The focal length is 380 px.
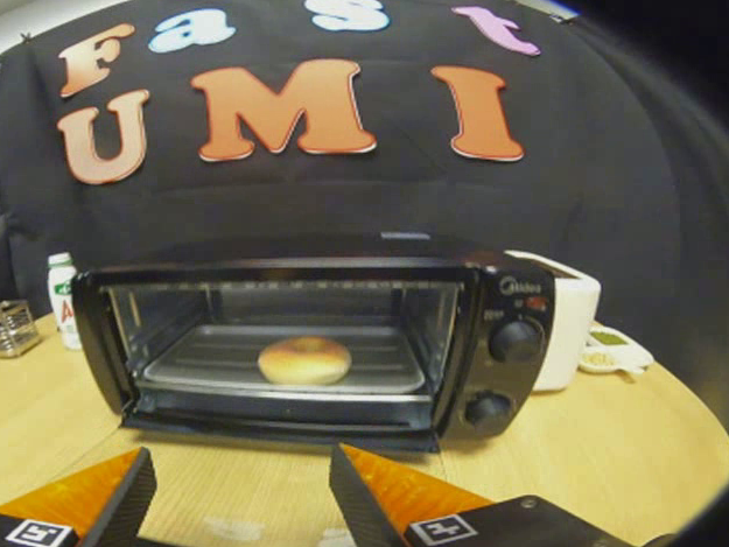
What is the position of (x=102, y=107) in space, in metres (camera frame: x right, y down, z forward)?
(-0.569, -0.492, 0.675)

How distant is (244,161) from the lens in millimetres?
733

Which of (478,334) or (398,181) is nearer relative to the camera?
(478,334)

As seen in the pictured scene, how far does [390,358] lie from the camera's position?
1.108 ft

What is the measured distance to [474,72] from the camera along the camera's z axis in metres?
0.689

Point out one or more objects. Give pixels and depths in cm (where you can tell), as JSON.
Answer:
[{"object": "white appliance", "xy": [570, 323], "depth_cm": 36.3}, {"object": "small glass holder", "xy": [7, 328]}, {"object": "small dish", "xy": [615, 356]}, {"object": "metal tray", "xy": [209, 353], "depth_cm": 33.0}, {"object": "white bottle", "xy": [61, 295]}, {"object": "black toaster oven", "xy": [482, 370], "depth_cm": 25.0}]

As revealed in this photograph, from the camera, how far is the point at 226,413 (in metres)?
0.274

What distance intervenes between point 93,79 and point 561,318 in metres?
1.065

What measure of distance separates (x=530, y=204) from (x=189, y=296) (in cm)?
70.3

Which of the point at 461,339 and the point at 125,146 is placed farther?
the point at 125,146

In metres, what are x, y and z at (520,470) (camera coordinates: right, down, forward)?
(0.147, 0.173, 0.261)

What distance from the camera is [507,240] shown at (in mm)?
785

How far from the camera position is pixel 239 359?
0.324 m

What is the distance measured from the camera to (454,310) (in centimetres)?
25.1

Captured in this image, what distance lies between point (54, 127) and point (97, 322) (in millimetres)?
850

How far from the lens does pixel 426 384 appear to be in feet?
0.936

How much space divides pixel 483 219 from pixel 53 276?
0.790 metres

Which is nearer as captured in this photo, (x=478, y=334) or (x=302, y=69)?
(x=478, y=334)
